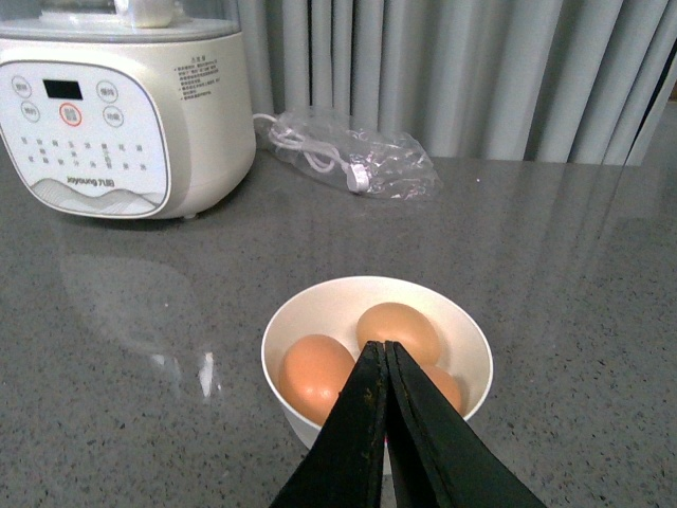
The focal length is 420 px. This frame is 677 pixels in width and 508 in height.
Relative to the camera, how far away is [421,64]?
0.58m

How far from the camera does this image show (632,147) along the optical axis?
60.3 centimetres

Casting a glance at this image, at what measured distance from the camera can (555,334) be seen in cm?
29.7

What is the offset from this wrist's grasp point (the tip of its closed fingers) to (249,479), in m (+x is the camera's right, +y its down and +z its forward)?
(-0.052, 0.085, 0.104)

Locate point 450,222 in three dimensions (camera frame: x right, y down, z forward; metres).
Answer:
(0.116, -0.039, 0.443)

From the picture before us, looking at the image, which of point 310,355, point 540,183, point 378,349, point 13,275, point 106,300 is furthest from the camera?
point 540,183

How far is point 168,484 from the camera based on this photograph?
7.93 inches

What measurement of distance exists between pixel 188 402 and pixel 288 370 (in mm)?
70

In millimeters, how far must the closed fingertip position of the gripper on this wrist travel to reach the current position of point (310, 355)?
123

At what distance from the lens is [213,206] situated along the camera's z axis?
0.46 meters

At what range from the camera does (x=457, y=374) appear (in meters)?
0.23

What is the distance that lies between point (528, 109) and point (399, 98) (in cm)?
17.9

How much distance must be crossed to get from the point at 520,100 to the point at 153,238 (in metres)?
0.50

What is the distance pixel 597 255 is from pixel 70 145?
1.571 ft

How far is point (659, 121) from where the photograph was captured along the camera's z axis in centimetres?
58.0

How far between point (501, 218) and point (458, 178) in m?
0.12

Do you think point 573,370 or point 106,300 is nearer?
point 573,370

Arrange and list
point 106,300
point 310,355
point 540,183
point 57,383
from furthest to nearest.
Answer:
point 540,183, point 106,300, point 57,383, point 310,355

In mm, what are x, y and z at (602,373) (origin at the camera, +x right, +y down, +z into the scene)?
(168, 73, 266)

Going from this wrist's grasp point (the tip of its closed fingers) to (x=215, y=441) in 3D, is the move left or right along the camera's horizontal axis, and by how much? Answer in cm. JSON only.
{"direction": "left", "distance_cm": 7.3}

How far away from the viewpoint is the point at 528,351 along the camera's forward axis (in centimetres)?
28.2

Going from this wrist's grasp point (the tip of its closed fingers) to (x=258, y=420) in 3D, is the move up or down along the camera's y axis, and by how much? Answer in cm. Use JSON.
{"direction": "down", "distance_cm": 6.7}

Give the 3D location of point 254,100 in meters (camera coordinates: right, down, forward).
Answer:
(-0.120, -0.225, 0.591)

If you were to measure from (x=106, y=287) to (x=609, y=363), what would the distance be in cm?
37.1

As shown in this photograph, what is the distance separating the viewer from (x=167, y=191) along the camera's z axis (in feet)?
1.21

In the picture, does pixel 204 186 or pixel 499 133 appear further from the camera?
pixel 499 133

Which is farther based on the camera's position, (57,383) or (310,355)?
(57,383)
